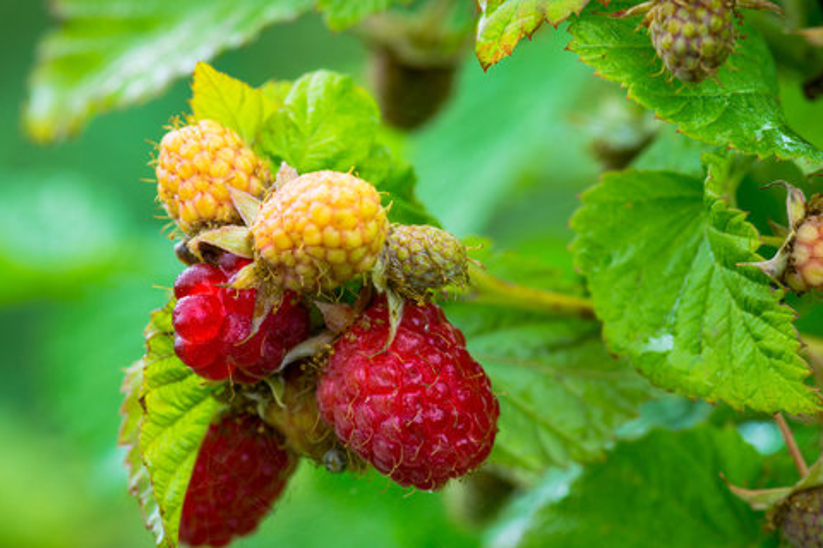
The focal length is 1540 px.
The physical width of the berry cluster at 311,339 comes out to 3.1 cm.
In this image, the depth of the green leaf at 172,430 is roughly 17.7 cm.
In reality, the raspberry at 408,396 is 2.0 cm wide.
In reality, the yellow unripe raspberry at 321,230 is 1.4 cm wide.
